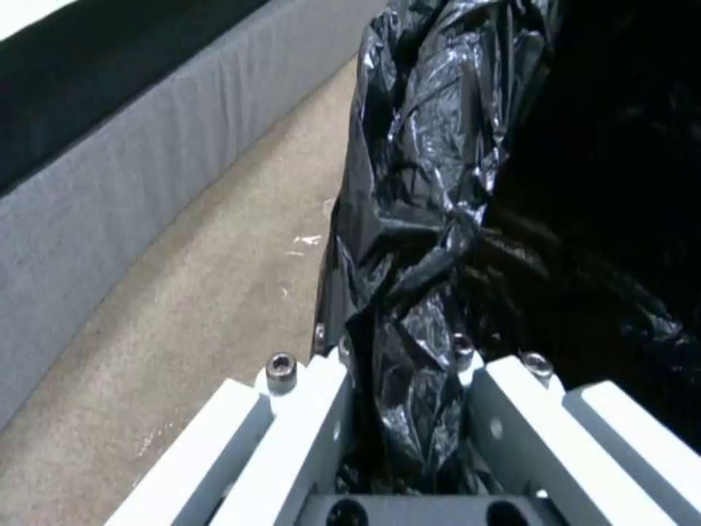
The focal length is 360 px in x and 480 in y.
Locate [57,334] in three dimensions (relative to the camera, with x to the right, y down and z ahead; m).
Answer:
(-0.321, 0.060, 0.386)

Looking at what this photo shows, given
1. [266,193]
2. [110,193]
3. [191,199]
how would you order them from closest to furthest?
[110,193], [191,199], [266,193]

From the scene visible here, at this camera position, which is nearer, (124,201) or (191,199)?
(124,201)

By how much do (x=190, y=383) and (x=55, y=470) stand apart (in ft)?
0.469

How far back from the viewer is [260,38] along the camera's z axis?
55.2 centimetres

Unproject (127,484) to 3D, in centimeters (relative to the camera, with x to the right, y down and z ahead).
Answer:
(-24.1, 18.1, 38.2)

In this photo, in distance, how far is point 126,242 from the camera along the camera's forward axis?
450 mm

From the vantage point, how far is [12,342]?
0.336 meters

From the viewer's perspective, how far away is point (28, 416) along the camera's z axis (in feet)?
1.288

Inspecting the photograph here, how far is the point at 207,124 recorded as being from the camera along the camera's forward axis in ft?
1.697

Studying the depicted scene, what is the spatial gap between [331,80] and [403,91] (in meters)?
0.755

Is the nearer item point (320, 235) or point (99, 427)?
point (99, 427)

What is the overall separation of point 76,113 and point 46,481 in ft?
0.936

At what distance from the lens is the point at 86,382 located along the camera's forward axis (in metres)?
0.422

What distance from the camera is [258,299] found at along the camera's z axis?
523 mm

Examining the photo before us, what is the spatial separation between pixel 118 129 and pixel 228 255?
0.206m

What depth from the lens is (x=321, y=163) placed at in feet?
2.253

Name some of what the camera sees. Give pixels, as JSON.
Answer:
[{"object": "crinkly black bag", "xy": [424, 242]}]
